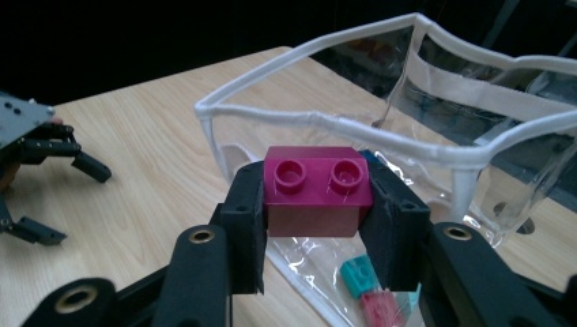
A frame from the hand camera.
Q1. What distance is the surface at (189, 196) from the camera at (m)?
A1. ~0.352 m

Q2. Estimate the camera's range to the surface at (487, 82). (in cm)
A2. ~28.6 cm

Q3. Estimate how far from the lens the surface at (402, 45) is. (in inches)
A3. ~11.5 in

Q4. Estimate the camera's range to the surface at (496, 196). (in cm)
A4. ~39.5 cm

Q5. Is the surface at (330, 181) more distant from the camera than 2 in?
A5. yep

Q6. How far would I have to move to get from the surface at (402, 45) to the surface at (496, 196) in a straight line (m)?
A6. ~0.253 m

